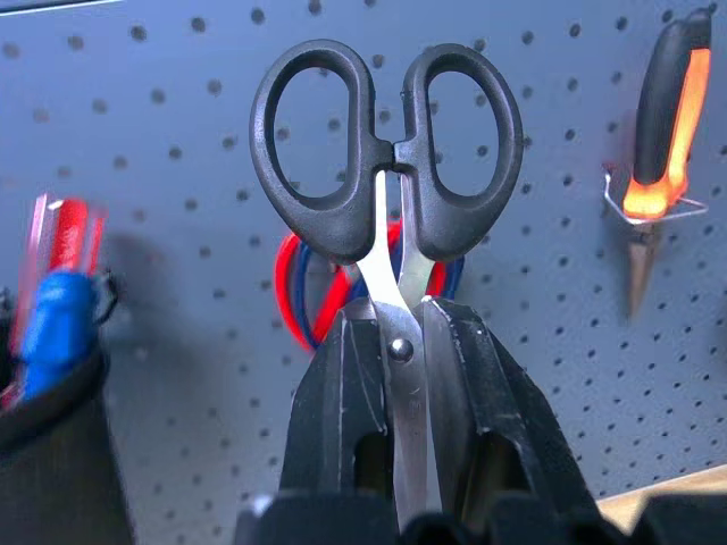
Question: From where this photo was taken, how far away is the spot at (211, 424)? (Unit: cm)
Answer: 26.5 centimetres, roughly.

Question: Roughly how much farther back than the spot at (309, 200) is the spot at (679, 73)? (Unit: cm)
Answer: About 9.1 centimetres further away.

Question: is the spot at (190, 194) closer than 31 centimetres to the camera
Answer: Yes.

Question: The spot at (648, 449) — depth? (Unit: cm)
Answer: Approximately 34.3 centimetres.

